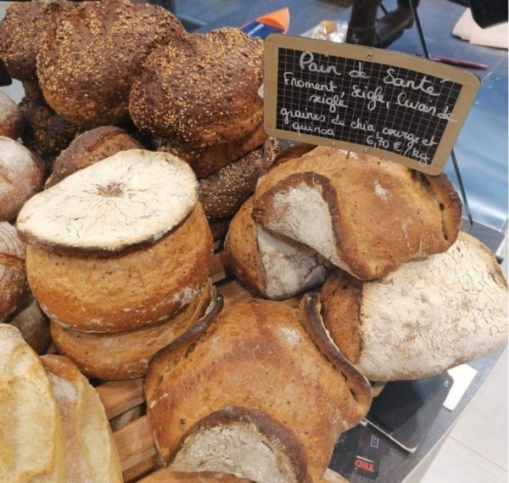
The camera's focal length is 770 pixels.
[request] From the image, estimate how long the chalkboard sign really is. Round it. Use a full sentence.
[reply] The maximum extent of the chalkboard sign is roughly 19 cm.
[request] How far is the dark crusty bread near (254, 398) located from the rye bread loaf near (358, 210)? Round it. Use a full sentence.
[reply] The Euclidean distance from the dark crusty bread near (254, 398) to the rye bread loaf near (358, 210) measures 21 cm.
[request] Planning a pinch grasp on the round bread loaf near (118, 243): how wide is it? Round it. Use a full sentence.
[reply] To fit around the round bread loaf near (118, 243), the fingers should spread 18 cm.
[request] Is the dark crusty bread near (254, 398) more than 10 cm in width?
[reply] Yes.
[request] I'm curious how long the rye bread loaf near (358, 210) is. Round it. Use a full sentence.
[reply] The maximum extent of the rye bread loaf near (358, 210) is roughly 20 cm.
